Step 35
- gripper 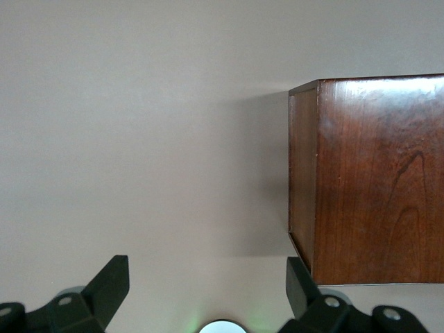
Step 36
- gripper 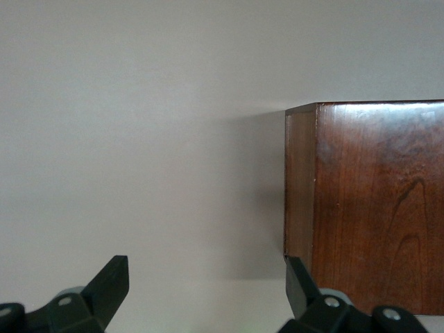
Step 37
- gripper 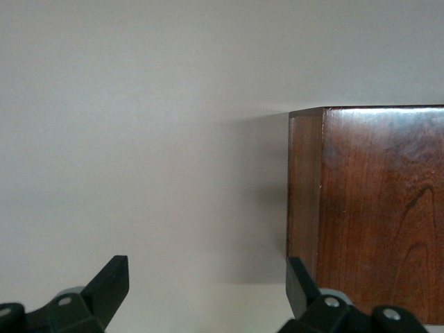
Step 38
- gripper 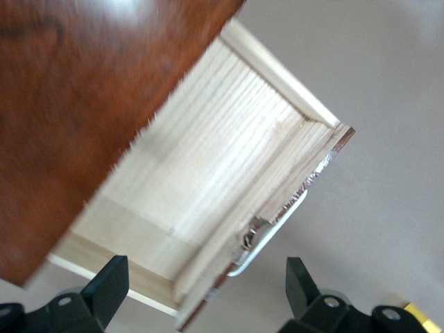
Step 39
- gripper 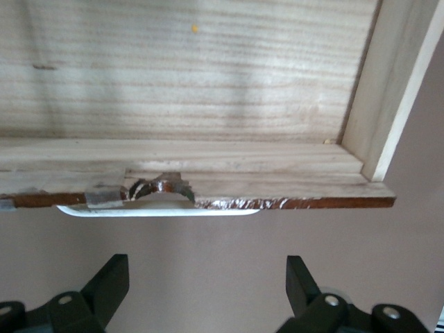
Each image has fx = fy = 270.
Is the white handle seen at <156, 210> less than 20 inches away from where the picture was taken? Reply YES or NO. YES
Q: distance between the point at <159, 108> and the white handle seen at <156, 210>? 3.1 inches
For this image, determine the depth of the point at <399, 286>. Looks like 19.0 inches.
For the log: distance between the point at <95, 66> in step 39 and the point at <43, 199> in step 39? That's roughly 3.8 inches.
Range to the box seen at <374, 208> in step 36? About 16.1 inches.
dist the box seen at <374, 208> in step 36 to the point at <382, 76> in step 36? Straight line: 13.2 inches.
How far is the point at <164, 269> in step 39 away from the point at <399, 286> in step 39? About 16.5 inches, straight-line.
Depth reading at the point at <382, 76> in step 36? The camera is 22.9 inches from the point at <382, 76> in step 36.
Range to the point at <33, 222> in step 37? Maybe 24.9 inches.
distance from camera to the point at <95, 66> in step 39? Maybe 7.4 inches.
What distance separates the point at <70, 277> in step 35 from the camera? It's 28.2 inches away.
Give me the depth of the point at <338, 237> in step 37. 15.9 inches, roughly.
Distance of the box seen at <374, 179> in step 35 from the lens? I'd estimate 16.7 inches.
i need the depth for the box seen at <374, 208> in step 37 I'd estimate 15.5 inches.
